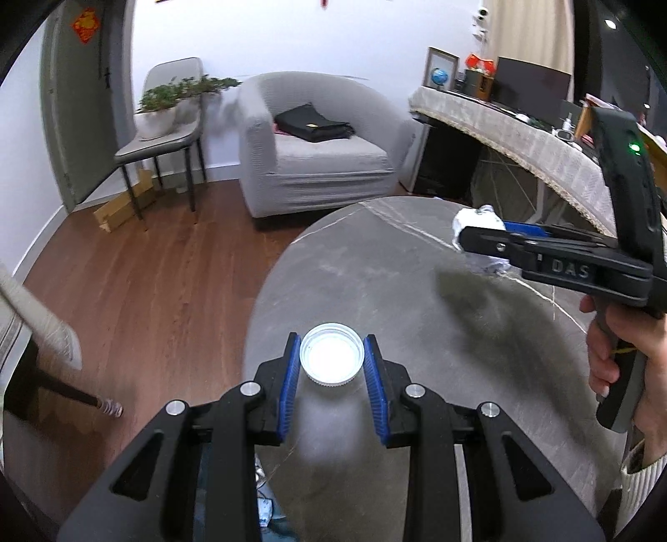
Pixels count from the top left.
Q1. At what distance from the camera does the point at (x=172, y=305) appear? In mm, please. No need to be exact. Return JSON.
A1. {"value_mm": 769}

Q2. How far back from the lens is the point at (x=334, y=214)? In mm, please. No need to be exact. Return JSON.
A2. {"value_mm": 291}

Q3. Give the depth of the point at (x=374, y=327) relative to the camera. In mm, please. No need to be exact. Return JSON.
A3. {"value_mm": 189}

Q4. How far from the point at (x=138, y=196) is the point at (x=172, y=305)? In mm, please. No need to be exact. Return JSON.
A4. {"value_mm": 839}

